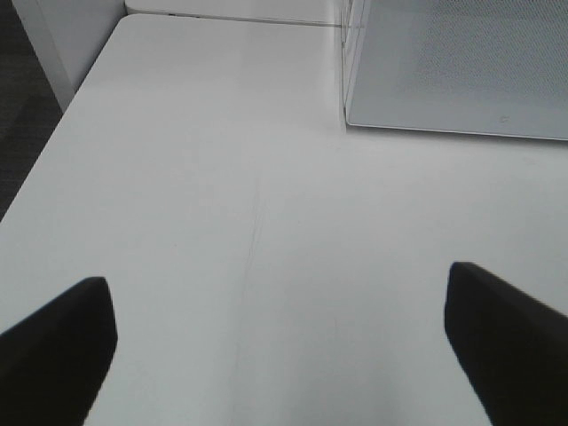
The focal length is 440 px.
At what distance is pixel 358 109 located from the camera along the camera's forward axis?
20.14 inches

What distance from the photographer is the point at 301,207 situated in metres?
0.466

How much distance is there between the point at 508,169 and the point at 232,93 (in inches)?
13.95

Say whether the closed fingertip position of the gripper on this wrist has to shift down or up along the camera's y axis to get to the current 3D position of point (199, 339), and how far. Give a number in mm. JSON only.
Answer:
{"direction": "down", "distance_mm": 91}

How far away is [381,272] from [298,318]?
92mm

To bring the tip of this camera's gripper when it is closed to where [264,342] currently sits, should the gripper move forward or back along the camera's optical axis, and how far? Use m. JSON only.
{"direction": "forward", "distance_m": 0.250}

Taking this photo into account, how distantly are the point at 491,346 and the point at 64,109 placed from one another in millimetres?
632

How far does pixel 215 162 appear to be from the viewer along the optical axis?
1.658 ft

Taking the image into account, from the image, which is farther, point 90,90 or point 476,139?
point 90,90

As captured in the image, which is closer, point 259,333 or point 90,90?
point 259,333

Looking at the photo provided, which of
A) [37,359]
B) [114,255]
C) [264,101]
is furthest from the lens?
[264,101]

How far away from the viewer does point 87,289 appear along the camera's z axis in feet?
0.351

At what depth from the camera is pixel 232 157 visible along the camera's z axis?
511 millimetres

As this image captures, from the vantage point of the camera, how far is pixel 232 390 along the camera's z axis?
34.5cm

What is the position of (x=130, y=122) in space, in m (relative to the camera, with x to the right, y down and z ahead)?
(-0.188, -0.088, 0.547)

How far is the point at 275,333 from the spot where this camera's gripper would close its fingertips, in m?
0.270

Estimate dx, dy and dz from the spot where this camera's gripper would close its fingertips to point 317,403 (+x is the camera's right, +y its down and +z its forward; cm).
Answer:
(2.7, 13.0, 21.9)

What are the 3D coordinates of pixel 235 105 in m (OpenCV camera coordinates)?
(-0.061, -0.116, 0.573)

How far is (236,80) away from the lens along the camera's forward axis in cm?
60.9

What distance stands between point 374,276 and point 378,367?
84mm

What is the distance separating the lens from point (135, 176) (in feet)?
1.607

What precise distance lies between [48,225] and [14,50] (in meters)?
2.046

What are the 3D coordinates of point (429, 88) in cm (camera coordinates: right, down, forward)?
(16.2, -11.6, 48.5)

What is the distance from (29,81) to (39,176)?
1.719 meters

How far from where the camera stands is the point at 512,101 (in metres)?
0.490

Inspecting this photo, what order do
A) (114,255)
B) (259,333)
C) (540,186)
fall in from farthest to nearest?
(540,186)
(114,255)
(259,333)

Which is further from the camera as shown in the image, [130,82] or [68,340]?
[130,82]
